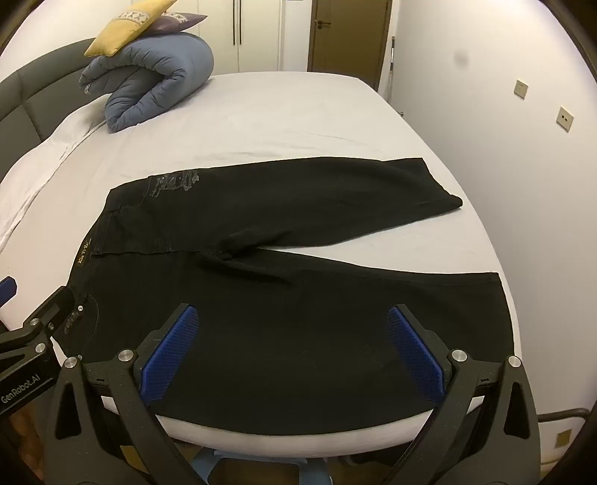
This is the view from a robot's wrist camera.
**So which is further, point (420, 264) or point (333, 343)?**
point (420, 264)

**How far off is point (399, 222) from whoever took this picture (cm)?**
41.4

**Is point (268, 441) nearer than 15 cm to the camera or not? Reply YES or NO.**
NO.

